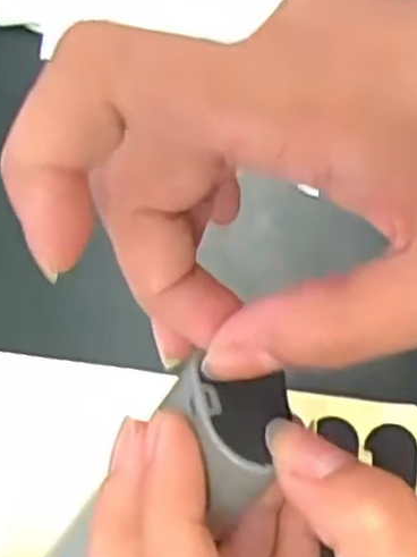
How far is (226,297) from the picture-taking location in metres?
0.186

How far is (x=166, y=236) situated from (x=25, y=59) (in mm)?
233

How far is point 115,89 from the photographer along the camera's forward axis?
13.9 cm

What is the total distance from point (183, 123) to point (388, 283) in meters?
0.050

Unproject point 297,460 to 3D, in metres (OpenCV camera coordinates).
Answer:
(0.018, 0.037, 0.175)

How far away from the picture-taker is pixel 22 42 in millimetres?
384

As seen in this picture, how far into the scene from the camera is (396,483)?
0.551 ft

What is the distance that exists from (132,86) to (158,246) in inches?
1.84

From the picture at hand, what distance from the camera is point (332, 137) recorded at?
5.54 inches

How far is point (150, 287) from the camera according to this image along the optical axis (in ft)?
0.601

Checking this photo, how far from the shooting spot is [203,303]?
18.3 centimetres

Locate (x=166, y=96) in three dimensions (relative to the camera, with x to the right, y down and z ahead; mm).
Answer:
(-7, -29, 140)

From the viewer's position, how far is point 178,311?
0.604 ft

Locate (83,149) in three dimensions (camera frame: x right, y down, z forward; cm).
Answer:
(-2.0, -2.1, 14.3)

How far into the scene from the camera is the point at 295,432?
0.592 ft
